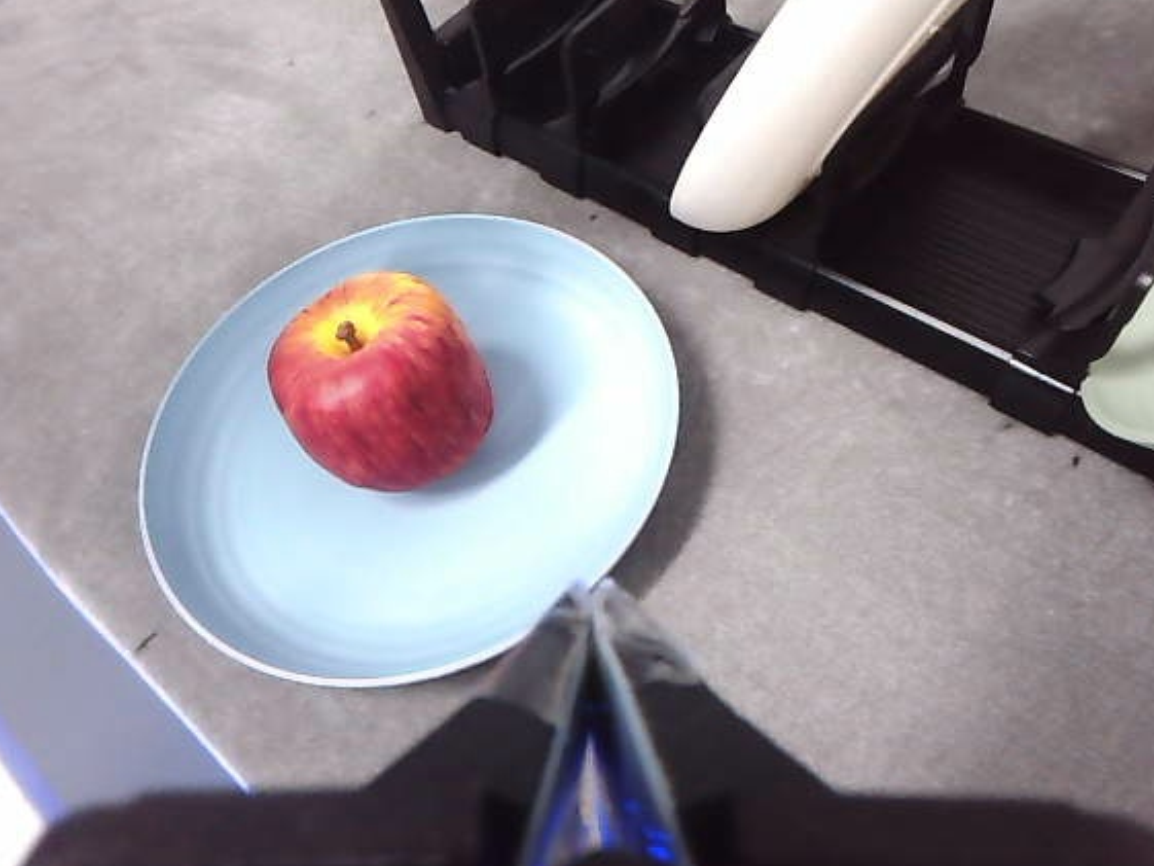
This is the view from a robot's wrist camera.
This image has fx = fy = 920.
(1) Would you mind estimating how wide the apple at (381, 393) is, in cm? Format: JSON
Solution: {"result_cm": 6.7}
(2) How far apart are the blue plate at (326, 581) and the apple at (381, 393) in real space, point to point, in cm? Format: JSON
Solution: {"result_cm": 8.1}
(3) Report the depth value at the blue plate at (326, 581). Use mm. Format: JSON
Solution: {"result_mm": 331}
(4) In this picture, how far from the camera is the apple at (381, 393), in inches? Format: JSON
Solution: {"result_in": 11.5}
